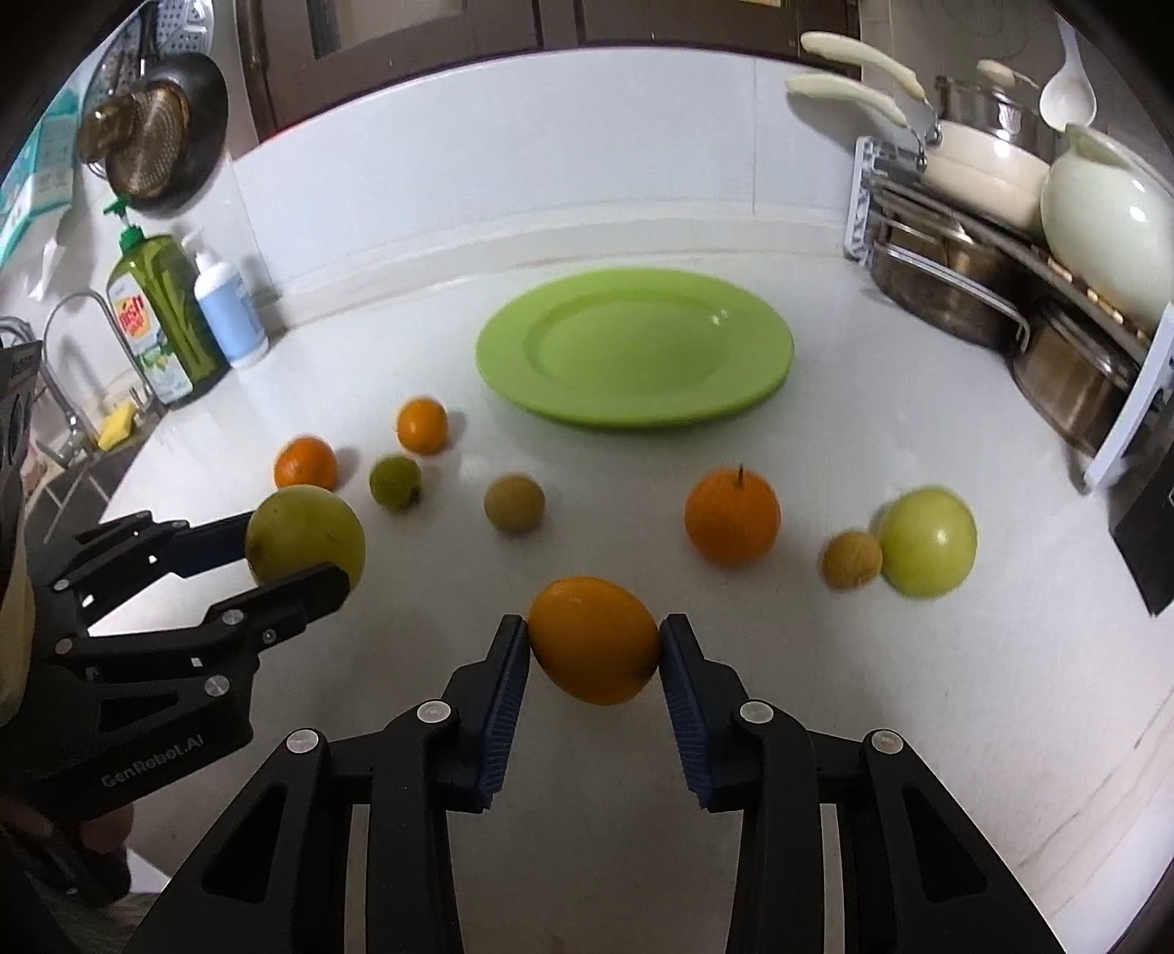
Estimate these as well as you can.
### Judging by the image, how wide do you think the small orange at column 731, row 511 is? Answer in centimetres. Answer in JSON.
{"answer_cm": 4.0}

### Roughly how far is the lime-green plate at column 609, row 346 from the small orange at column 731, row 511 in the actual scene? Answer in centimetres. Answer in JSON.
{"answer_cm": 18.3}

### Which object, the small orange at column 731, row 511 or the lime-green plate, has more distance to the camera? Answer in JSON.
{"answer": "lime-green plate"}

